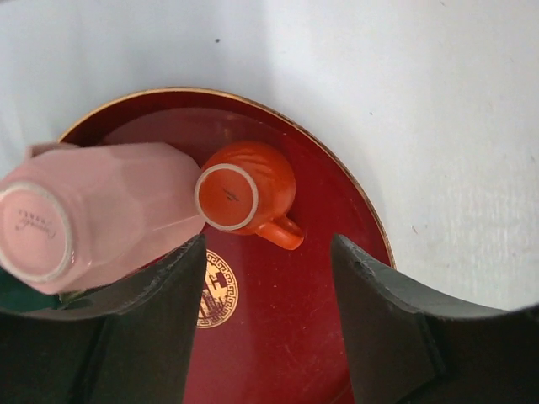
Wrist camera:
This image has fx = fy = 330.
The gripper's remaining advance to be level with the small orange mug at x=246, y=195 is 4.1 cm.
Out of the dark red plate at x=286, y=336 and the pink mug at x=93, y=215, the TCP is closer to the pink mug.
The left/right displacement of the small orange mug at x=246, y=195 relative to the tool tip is 1.3 cm left.
